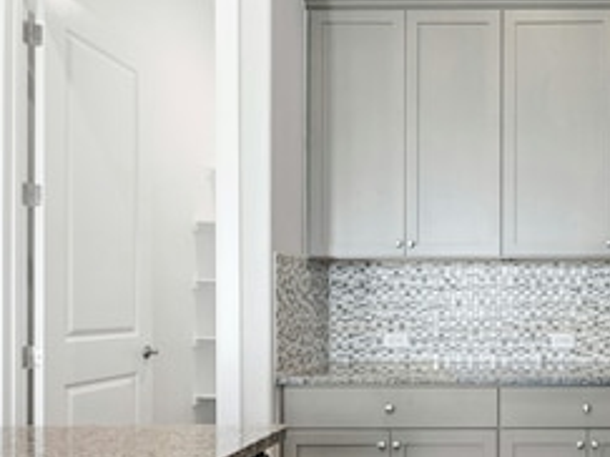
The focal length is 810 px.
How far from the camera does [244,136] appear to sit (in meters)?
3.03

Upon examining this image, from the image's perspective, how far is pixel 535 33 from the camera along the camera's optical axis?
3300mm

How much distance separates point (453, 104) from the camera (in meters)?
3.36

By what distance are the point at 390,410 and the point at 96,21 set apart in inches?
79.8

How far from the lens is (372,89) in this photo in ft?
11.3

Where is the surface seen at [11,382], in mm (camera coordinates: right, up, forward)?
(-993, -555, 3131)

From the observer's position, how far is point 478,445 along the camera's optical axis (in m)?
2.95

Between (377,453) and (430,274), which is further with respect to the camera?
(430,274)

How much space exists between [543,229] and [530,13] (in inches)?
35.3

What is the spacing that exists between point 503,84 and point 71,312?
75.1 inches

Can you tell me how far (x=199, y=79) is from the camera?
4.99m

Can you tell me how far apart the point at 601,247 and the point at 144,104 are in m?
2.23

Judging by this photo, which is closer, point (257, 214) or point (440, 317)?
point (257, 214)

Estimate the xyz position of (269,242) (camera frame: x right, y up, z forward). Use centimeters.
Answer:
(-11, -5, 299)

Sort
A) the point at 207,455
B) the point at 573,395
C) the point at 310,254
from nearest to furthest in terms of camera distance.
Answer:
the point at 207,455
the point at 573,395
the point at 310,254

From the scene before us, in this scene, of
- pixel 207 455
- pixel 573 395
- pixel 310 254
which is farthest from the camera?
pixel 310 254

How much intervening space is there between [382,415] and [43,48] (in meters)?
1.83

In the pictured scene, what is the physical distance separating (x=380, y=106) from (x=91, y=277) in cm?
133

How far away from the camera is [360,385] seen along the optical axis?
3034 mm

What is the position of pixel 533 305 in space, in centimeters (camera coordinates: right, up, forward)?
(101, -34, 347)

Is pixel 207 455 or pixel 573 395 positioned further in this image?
pixel 573 395

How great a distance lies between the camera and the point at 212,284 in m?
5.05

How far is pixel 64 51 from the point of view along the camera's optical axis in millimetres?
3427
